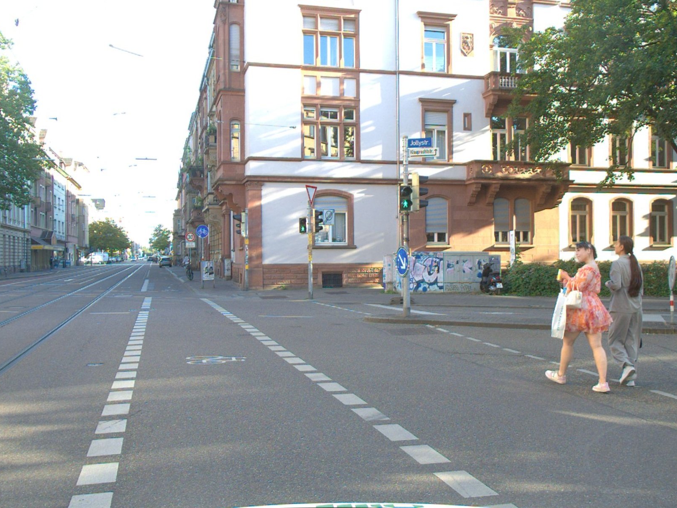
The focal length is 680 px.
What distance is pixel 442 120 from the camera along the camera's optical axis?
108 feet

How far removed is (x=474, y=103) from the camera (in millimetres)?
33239

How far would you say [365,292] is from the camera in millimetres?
28308

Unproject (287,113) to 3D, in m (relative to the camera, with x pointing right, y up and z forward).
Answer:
(-2.33, 6.08, 31.03)

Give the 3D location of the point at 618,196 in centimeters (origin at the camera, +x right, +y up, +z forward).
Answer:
(1451, 284, 3547)

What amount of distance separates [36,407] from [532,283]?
71.7 ft

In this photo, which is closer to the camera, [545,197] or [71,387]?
[71,387]

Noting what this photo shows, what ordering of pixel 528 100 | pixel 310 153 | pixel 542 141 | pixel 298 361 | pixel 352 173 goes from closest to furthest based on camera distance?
pixel 298 361 < pixel 542 141 < pixel 352 173 < pixel 528 100 < pixel 310 153

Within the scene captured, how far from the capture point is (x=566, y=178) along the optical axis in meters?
33.4

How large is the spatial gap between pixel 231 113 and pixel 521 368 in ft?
81.7

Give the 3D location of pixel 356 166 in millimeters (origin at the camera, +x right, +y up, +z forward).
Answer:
(821, 3894, 31815)

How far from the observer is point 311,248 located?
25.9 metres

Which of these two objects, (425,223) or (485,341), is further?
(425,223)

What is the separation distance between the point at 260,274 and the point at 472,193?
1074 cm

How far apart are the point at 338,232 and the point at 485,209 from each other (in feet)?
24.0

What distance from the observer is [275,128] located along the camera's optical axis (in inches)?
1215

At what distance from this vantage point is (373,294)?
89.1 feet

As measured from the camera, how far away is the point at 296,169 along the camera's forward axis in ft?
102

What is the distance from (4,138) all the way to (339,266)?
35281 millimetres

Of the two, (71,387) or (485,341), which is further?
(485,341)

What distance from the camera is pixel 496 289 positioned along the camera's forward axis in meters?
26.5

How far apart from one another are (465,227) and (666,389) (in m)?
25.3

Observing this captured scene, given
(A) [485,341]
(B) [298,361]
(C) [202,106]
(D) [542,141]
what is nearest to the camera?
(B) [298,361]
